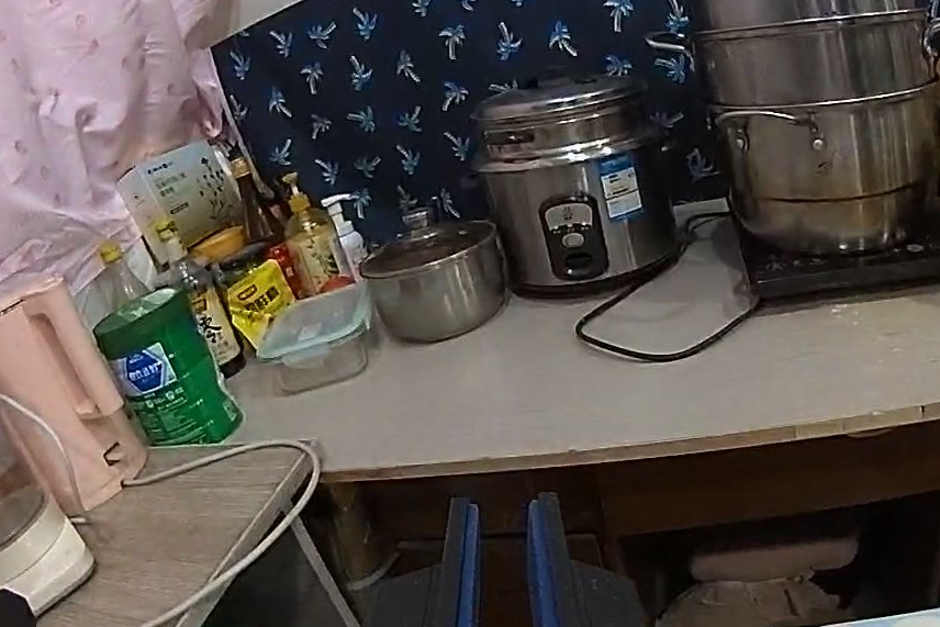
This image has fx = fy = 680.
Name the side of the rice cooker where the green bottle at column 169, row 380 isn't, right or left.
right
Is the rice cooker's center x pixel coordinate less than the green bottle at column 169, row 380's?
no
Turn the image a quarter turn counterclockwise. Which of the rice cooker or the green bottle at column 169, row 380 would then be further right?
the green bottle
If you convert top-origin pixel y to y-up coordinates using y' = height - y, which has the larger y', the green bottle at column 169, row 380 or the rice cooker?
the rice cooker
